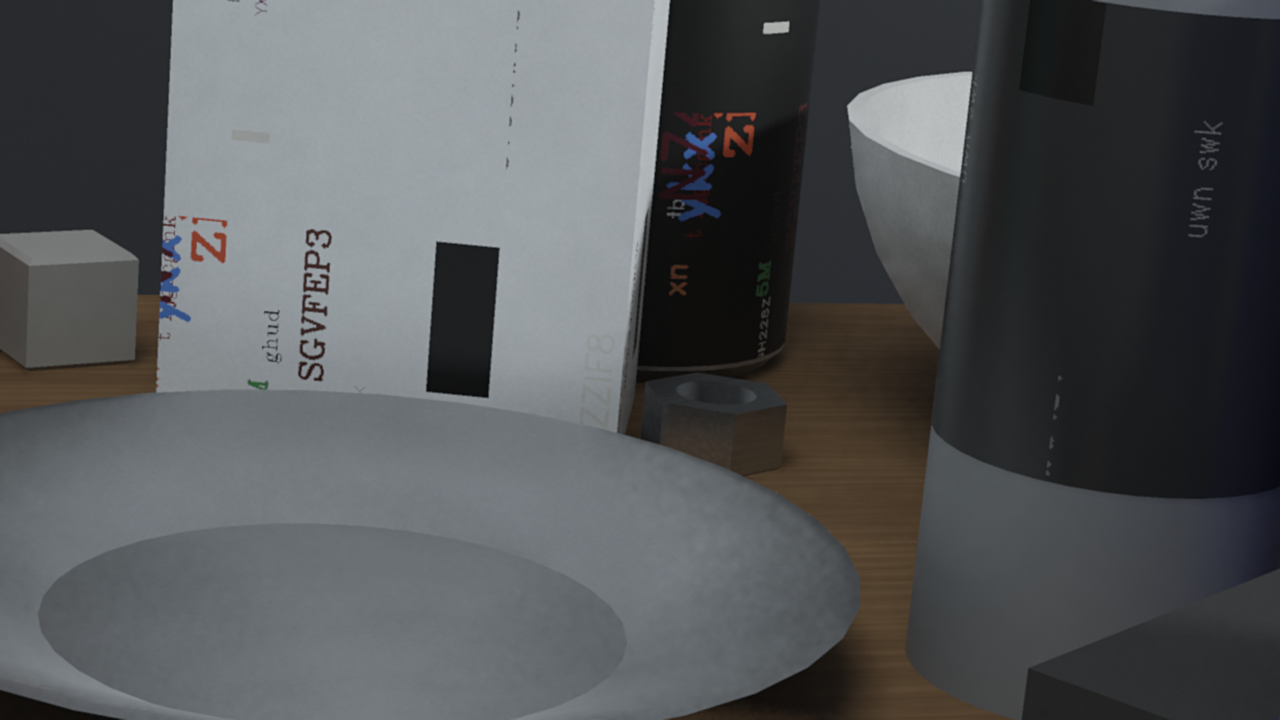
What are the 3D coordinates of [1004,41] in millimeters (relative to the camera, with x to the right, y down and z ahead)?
(56, -49, 442)

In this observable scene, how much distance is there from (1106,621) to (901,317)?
266mm

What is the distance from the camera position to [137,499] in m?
0.499

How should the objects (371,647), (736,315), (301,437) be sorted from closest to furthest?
(371,647) < (301,437) < (736,315)

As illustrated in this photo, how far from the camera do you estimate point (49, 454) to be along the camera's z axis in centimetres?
50.1

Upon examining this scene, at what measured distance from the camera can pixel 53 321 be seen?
23.50 inches

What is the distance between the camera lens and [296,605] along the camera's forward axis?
467 mm

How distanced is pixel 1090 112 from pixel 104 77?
0.551 m

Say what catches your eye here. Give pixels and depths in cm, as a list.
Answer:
- nut (717, 420): 56.5 cm

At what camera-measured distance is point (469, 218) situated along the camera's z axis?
0.544 metres

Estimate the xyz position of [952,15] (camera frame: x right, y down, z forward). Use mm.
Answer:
(109, -120, 1002)

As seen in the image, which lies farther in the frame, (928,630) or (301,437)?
(301,437)

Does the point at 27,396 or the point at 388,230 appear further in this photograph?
the point at 27,396

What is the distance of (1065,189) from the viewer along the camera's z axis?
0.436 m

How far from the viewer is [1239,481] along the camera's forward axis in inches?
17.58

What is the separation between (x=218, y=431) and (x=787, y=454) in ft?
0.413

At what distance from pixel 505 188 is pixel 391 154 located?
2.2 cm

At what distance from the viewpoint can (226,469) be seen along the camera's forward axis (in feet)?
1.683
